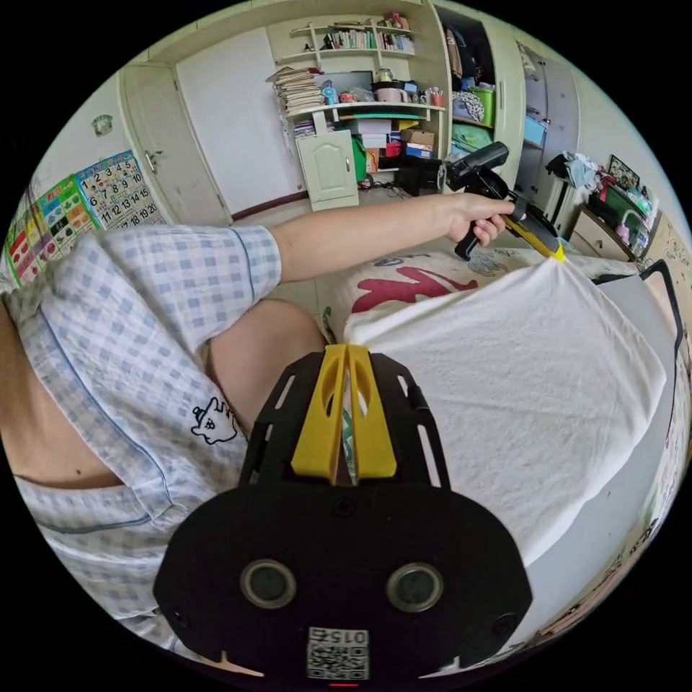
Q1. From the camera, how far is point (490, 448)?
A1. About 12.1 cm.

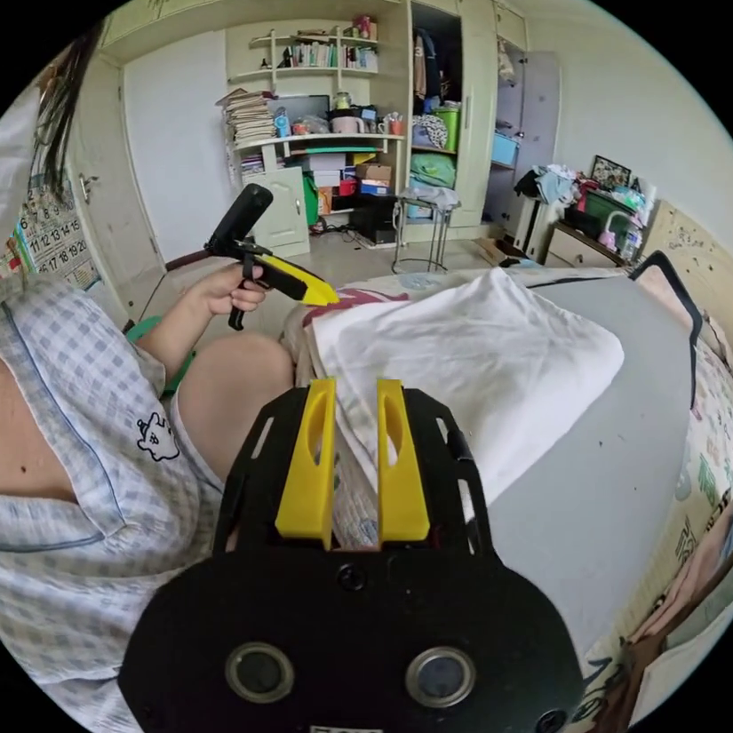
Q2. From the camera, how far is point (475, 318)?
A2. About 34.0 cm.

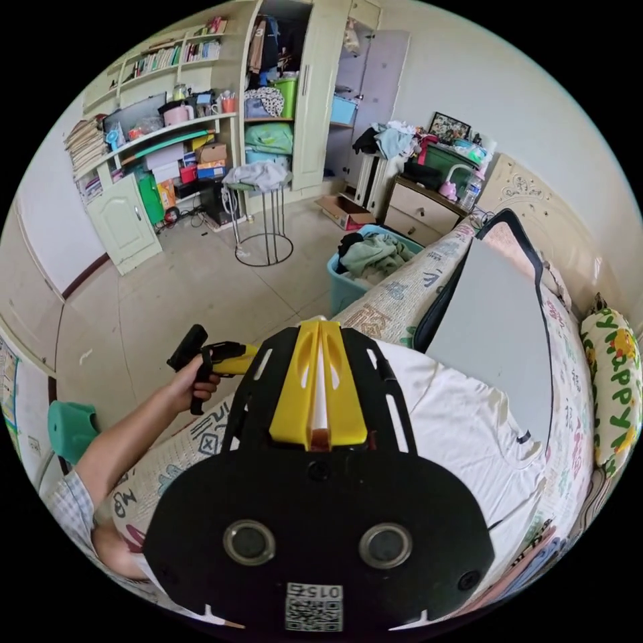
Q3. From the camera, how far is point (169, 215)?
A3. About 125.0 cm.

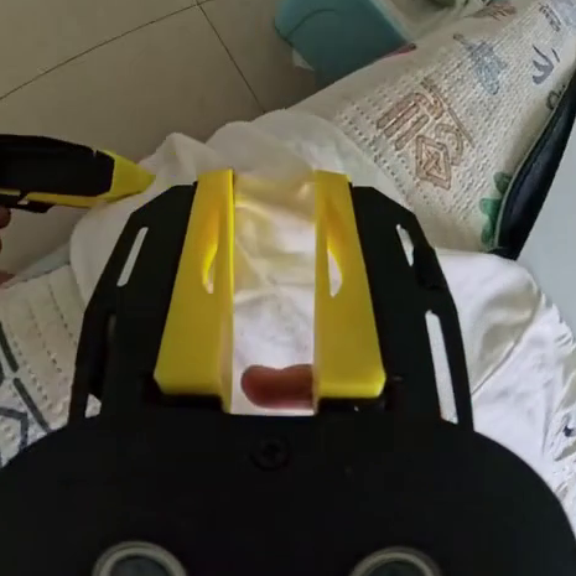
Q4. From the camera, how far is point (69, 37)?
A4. About 43.2 cm.

